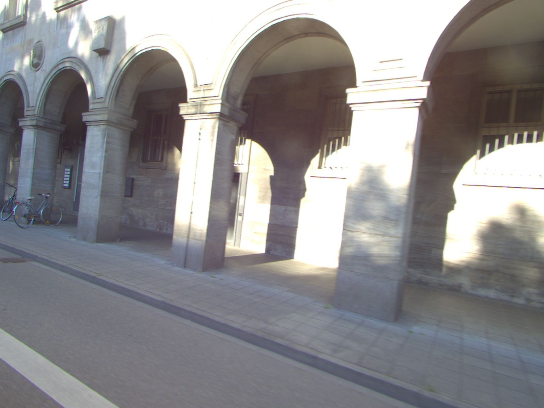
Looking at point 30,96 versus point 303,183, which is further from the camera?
point 30,96

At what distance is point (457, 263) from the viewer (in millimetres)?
7495

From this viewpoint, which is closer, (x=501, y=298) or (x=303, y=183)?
(x=501, y=298)

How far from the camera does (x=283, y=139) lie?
986 cm

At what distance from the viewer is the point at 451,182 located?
7.70m

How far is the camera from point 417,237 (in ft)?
26.1

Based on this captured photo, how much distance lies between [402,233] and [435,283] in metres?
3.62

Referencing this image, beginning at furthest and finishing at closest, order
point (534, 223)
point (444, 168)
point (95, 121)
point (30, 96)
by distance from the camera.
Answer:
point (30, 96) → point (95, 121) → point (444, 168) → point (534, 223)

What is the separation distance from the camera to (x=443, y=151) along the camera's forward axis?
25.6 ft

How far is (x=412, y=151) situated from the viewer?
4863mm

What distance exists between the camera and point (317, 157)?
928cm

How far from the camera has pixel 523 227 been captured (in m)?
7.02

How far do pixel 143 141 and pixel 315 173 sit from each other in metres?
7.18

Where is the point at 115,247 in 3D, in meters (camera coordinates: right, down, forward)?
(-3.94, 1.05, 8.22)

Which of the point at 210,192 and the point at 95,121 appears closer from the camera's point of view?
the point at 210,192

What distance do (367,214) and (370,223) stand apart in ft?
0.44

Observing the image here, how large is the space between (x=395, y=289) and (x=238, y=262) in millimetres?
4153

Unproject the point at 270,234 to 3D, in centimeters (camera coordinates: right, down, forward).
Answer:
(-7, 88, 985)

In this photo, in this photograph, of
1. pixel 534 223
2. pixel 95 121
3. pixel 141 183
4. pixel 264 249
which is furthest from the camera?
pixel 141 183

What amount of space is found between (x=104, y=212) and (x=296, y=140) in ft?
18.2

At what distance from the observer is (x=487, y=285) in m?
7.21

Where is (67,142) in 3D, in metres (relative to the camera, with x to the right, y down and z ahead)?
(-9.57, -2.76, 15.38)

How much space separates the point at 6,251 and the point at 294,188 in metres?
7.05
